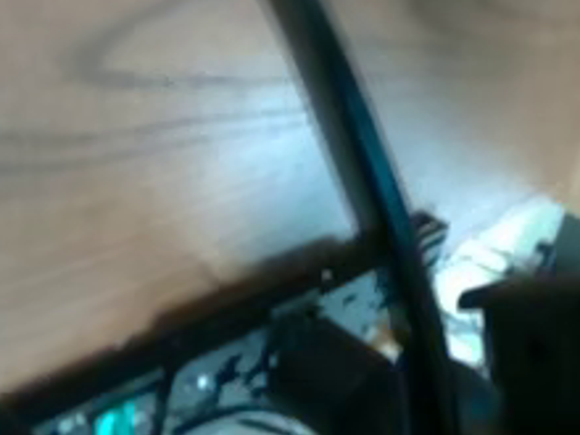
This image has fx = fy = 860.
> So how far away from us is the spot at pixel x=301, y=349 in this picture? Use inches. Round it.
20 in
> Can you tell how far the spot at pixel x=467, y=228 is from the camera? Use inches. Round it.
30 in
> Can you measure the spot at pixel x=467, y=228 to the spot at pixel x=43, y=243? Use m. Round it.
0.48 m
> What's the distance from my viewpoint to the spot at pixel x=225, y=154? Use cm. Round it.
43 cm
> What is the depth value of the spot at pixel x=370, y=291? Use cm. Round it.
58 cm
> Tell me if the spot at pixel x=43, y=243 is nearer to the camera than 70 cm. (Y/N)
Y
